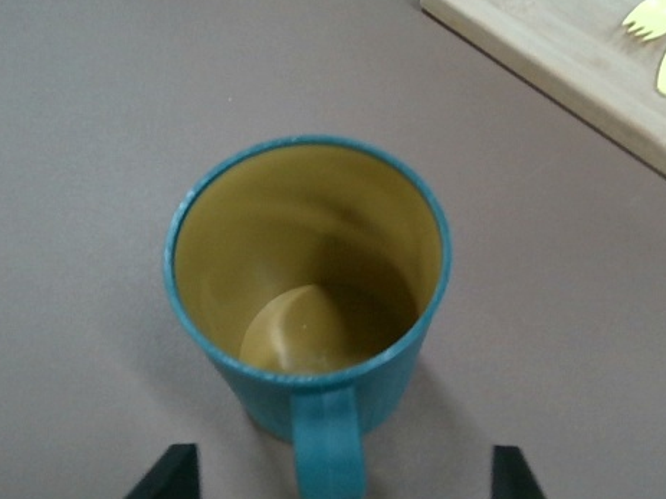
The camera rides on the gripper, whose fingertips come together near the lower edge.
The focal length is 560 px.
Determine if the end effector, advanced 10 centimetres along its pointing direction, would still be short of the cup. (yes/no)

no

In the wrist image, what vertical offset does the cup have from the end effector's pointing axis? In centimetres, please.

up: 6.5

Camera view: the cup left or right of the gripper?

left

